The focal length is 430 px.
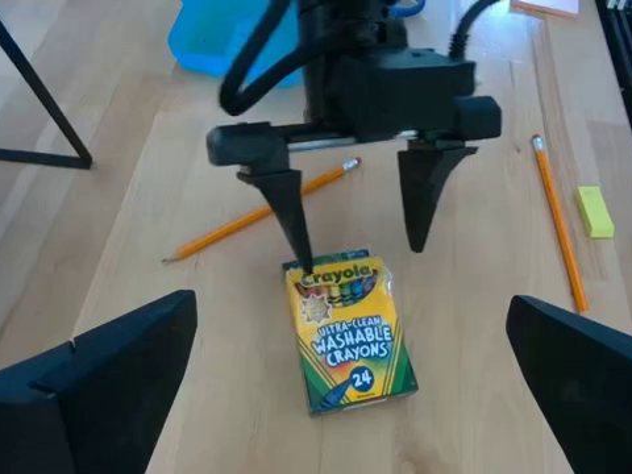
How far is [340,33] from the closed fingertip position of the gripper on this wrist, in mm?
175

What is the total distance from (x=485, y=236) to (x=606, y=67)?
0.283 meters

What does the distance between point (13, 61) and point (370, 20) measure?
0.224 metres

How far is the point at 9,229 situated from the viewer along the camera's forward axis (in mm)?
338

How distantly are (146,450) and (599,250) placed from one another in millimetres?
395

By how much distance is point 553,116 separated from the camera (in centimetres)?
43.2

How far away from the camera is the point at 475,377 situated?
1.007 feet

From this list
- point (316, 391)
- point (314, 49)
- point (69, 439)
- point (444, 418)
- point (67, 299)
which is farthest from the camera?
point (67, 299)

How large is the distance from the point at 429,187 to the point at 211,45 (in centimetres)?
28.8

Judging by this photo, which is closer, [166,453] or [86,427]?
[86,427]

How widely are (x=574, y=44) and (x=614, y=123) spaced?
11.9 centimetres

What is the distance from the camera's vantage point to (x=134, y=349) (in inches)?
3.05

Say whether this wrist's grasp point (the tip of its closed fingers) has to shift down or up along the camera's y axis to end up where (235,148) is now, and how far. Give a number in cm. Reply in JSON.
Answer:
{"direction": "up", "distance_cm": 6.8}

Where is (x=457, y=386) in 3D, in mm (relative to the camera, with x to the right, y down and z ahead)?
(101, 107, 303)

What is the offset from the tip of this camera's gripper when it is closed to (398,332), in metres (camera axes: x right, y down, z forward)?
(0.046, 0.044, 0.178)

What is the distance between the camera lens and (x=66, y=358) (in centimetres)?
6.8

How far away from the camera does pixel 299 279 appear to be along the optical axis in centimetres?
30.3

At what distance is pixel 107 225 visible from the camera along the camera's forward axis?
0.344m

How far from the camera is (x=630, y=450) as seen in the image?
0.070m

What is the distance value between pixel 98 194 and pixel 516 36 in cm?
47.6

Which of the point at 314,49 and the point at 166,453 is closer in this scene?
the point at 314,49

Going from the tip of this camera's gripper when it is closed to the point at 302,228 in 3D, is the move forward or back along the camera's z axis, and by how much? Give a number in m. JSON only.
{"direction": "forward", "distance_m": 0.157}

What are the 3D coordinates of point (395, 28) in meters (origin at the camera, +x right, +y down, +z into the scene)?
(0.045, -0.118, 0.240)

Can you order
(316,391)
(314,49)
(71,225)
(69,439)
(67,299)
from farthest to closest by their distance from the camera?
(71,225) → (67,299) → (316,391) → (314,49) → (69,439)

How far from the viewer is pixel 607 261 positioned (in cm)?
35.9

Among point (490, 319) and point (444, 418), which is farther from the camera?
point (490, 319)

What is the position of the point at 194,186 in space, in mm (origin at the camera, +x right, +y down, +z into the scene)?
(-105, -44, 367)
